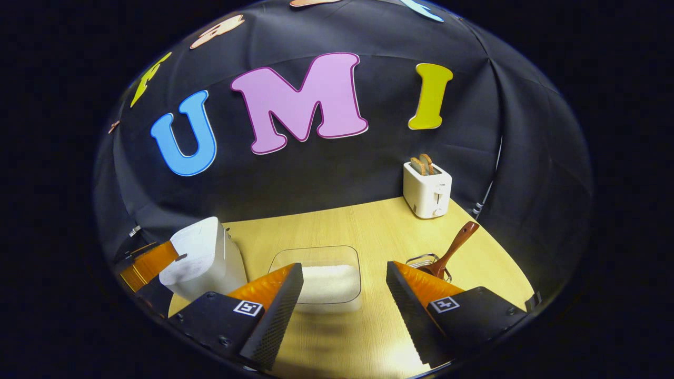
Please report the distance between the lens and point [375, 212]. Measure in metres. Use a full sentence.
From the viewpoint of this photo, point [375, 212] is 0.644 m away.

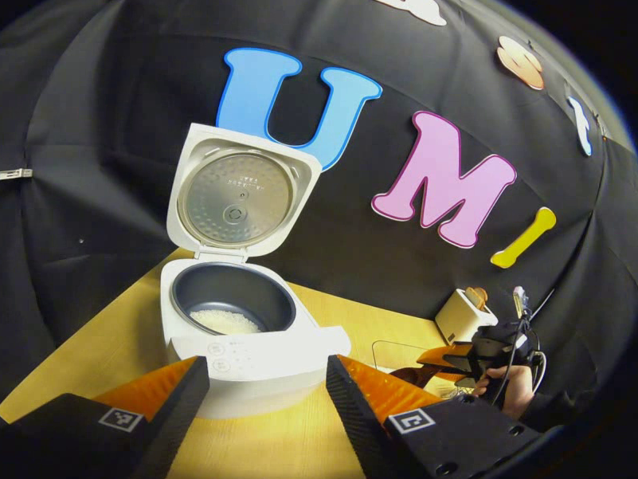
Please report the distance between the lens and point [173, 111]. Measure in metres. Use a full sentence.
From the viewpoint of this photo, point [173, 111] is 0.437 m away.

